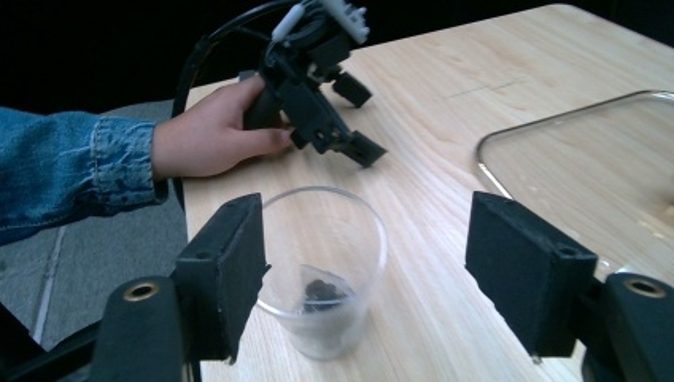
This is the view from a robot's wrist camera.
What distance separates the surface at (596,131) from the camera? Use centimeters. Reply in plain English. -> Along the camera's viewing axis, the surface at (596,131) is 33.3 cm out.
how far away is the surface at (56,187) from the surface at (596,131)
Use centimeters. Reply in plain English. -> The direct distance between the surface at (596,131) and the surface at (56,187) works out to 47.3 cm.
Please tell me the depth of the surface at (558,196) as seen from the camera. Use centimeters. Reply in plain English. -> The surface at (558,196) has a depth from the camera of 28.4 cm.
